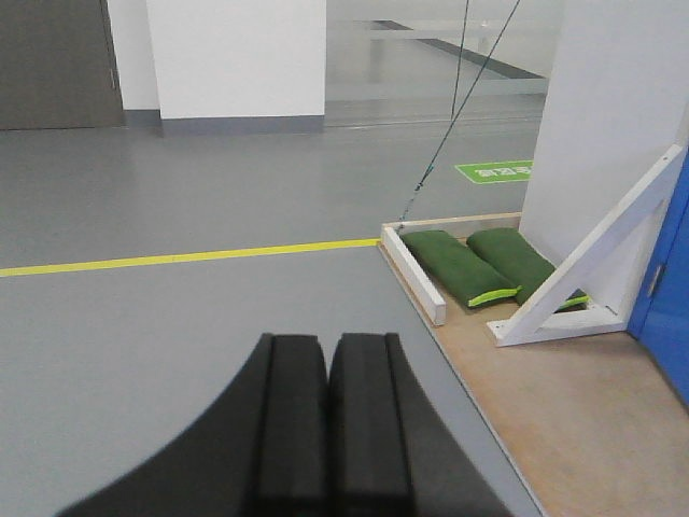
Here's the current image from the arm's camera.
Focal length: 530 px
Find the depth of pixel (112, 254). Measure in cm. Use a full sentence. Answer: The z-distance from the camera to pixel (112, 254) is 191.3 cm.
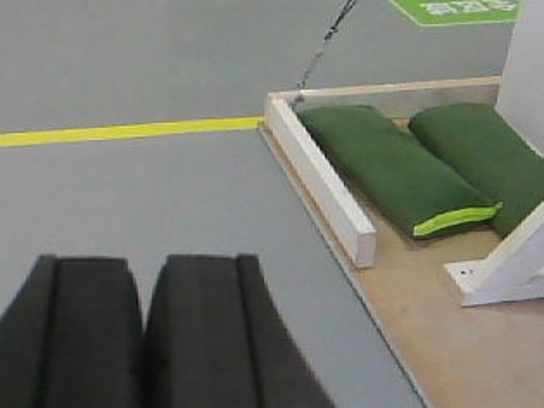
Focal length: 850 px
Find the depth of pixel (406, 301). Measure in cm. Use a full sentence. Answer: The z-distance from the camera to pixel (406, 301) is 148.1 cm.
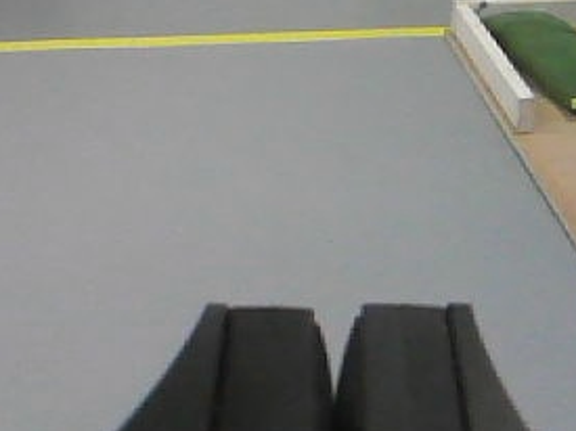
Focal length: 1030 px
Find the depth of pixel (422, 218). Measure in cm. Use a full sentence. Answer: The z-distance from the camera to pixel (422, 218) is 176.0 cm.
